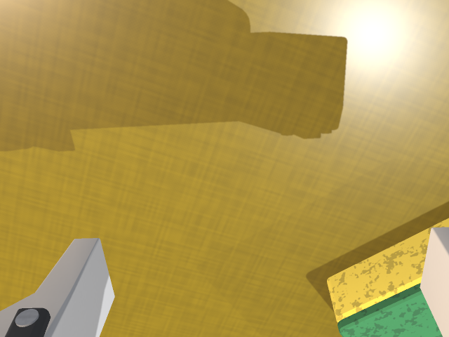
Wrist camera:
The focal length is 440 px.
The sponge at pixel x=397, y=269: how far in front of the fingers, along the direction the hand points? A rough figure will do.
about 63 mm
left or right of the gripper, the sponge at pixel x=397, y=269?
right
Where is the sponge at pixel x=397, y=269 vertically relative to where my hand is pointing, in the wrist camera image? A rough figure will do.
down by 59 mm
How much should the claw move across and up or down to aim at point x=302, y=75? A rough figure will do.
right by 17 mm / up by 33 mm
